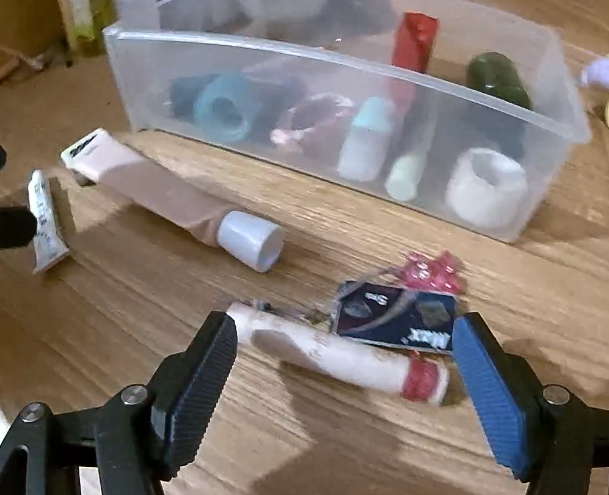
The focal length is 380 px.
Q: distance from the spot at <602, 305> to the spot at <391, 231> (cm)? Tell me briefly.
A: The spot at <602, 305> and the spot at <391, 231> sit about 11.8 cm from each other.
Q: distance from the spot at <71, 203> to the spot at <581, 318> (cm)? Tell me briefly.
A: The spot at <71, 203> and the spot at <581, 318> sit about 28.5 cm from each other.
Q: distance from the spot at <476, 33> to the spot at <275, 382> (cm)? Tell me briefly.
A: The spot at <476, 33> and the spot at <275, 382> sit about 26.4 cm from each other.
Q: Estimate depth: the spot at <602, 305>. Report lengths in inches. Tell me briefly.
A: Measured from the camera, the spot at <602, 305> is 5.7 in away.
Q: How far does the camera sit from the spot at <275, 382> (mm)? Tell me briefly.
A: The z-distance from the camera to the spot at <275, 382> is 135 mm.
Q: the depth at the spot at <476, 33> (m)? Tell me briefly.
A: The spot at <476, 33> is at a depth of 0.225 m.
